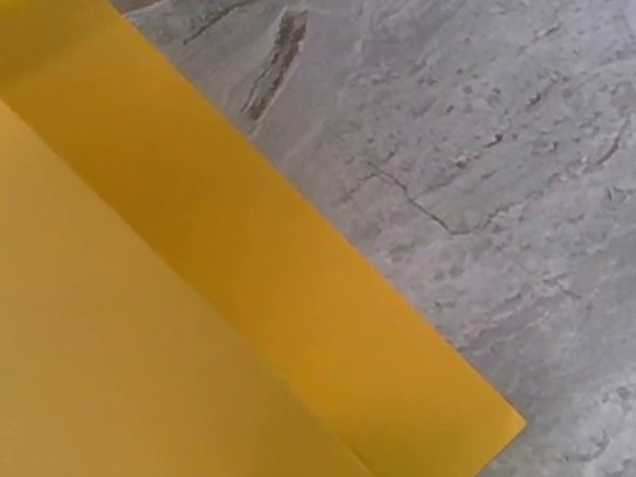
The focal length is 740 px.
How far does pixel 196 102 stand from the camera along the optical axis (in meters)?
0.15

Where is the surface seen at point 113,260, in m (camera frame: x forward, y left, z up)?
(0.095, 0.026, -0.003)

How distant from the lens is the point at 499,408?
12.9cm

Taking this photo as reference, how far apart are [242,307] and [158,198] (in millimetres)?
28

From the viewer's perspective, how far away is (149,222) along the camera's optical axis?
0.15m

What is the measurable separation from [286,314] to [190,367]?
0.155 ft

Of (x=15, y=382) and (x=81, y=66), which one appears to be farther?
(x=81, y=66)

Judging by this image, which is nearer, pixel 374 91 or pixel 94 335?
pixel 94 335

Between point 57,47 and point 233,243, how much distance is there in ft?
0.19

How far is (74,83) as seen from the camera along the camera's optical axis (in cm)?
15.8

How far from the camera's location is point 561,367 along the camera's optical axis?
0.421ft

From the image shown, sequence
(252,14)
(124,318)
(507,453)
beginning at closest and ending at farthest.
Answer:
1. (124,318)
2. (507,453)
3. (252,14)

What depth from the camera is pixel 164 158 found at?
151mm

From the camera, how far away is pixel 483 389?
0.13 metres

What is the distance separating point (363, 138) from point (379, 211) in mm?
15

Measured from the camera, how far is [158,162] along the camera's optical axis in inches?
5.93

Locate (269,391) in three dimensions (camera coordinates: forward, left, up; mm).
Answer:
(90, 6, -19)

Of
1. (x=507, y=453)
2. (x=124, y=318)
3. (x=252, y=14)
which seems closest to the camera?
(x=124, y=318)

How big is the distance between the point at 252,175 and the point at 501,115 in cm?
5.0

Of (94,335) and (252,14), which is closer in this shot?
(94,335)

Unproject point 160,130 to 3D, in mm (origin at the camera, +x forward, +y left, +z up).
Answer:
(152, 32, 22)

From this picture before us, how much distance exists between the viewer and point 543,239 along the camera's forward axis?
0.438 ft

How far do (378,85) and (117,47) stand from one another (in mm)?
56
